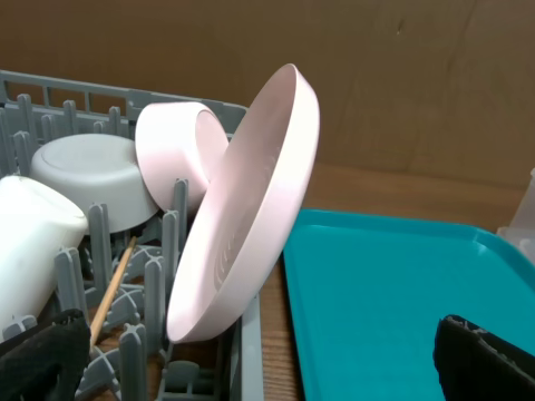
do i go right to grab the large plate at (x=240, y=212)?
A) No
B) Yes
A
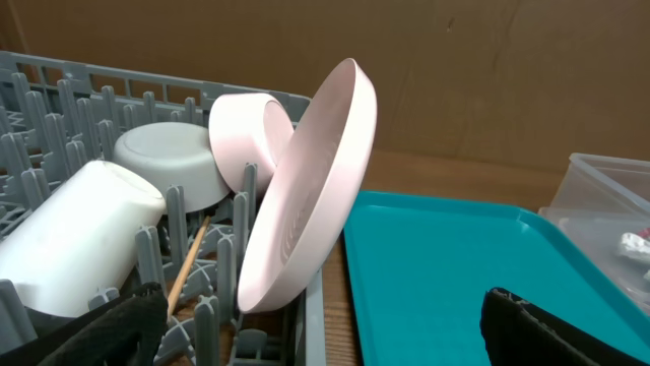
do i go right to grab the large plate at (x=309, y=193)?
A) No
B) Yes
A
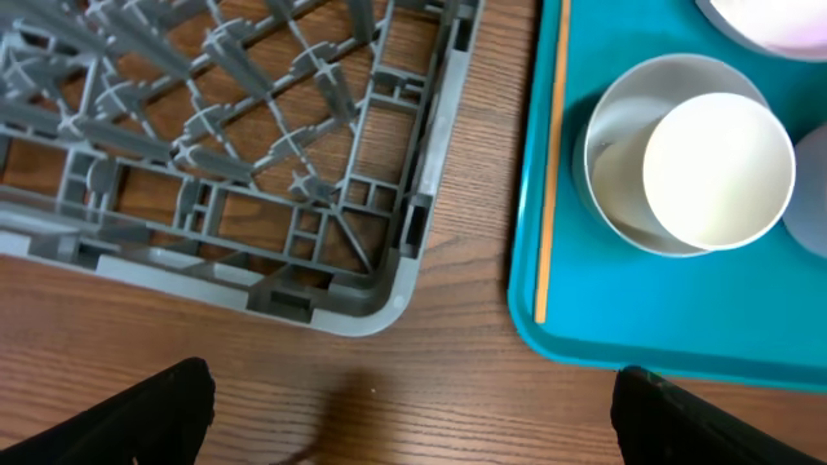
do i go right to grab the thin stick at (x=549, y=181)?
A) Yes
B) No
A
